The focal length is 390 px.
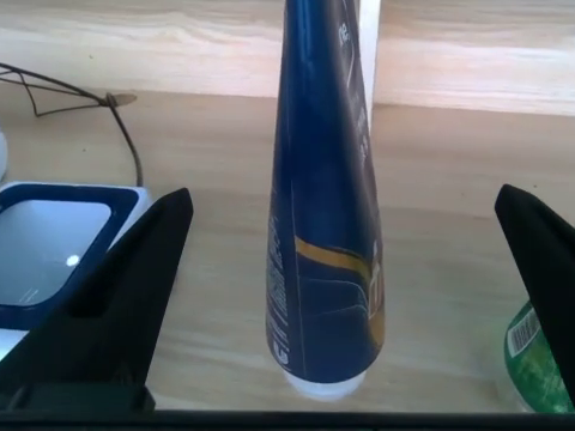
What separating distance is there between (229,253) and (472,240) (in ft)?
0.58

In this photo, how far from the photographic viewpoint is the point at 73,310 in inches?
3.07

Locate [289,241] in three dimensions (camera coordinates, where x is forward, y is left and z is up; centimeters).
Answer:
(11.6, -0.1, -0.8)

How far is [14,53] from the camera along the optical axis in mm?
599

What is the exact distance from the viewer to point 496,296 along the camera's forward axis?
0.781 feet

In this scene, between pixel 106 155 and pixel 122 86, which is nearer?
pixel 106 155

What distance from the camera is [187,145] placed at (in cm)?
42.8

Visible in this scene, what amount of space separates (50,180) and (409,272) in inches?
13.39

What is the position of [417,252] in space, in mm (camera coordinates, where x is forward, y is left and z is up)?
(274, -92, -26)

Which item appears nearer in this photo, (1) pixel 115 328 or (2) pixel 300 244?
(1) pixel 115 328

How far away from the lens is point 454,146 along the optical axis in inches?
14.98

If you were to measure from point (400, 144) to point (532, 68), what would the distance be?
0.17 meters

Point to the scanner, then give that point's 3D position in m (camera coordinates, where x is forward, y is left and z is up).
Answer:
(25, 244), at (0.206, 0.130, -0.015)

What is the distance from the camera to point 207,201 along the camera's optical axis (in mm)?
341

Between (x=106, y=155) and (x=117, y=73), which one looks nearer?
(x=106, y=155)

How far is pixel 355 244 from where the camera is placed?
0.12 meters

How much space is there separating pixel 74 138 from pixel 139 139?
0.08 m

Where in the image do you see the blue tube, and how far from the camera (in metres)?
[322, 205], 0.105 metres

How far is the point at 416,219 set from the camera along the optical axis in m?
0.30
